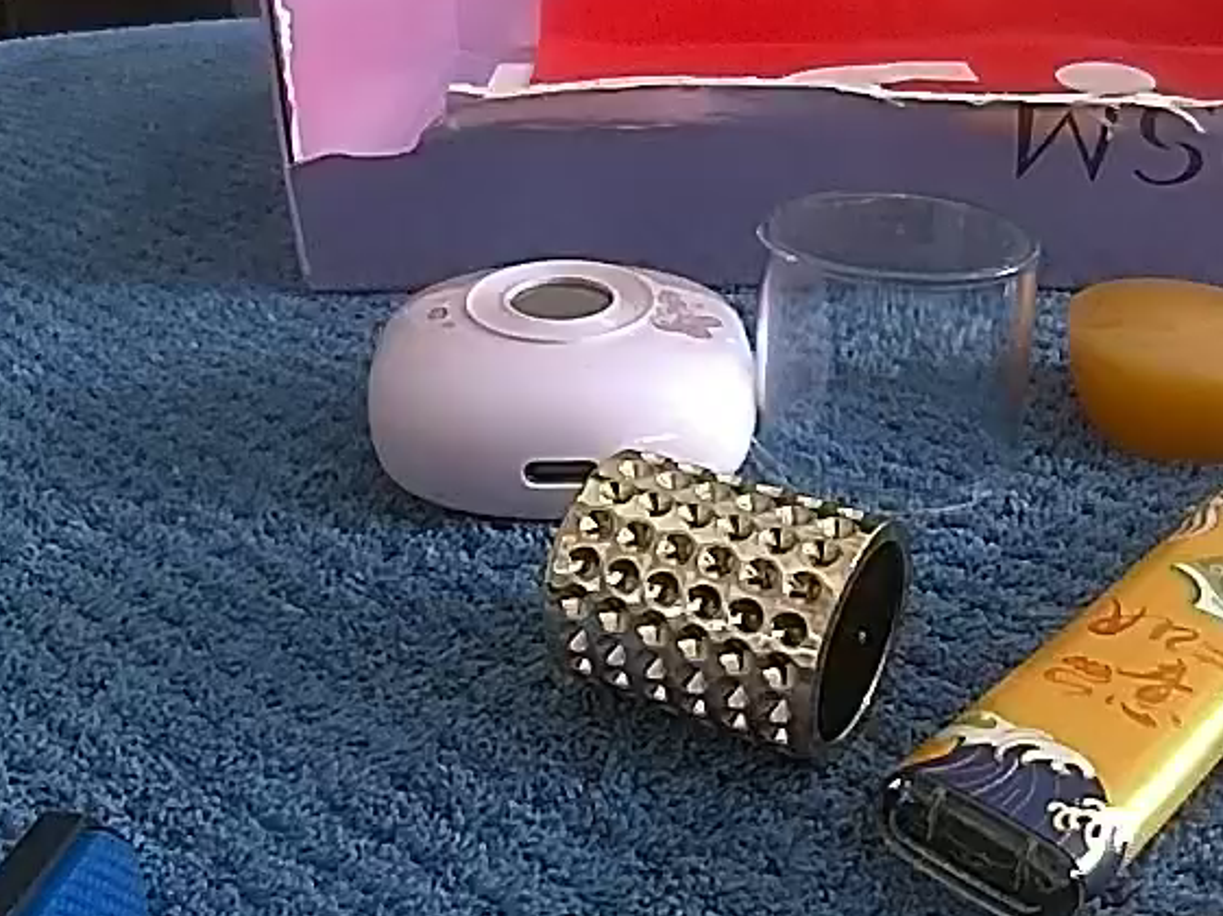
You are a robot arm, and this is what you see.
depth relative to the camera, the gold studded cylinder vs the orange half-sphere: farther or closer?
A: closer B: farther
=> A
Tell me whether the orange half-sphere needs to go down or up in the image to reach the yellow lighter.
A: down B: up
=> A
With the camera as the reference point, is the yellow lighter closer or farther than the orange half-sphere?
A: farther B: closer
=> B
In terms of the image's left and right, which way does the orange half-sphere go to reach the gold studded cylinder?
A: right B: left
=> B
